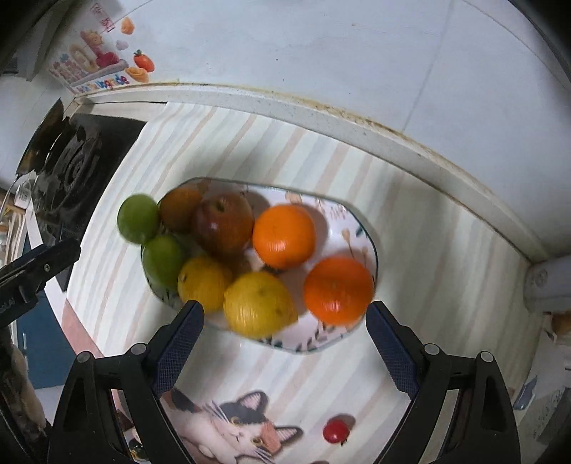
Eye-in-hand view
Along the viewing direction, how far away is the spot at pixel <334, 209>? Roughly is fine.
21 cm

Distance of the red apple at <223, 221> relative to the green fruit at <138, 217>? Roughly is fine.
10 cm

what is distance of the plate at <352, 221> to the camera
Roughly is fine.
21 cm

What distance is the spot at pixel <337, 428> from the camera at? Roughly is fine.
17 cm

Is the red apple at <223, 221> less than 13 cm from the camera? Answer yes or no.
no

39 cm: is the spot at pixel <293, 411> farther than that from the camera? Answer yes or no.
no

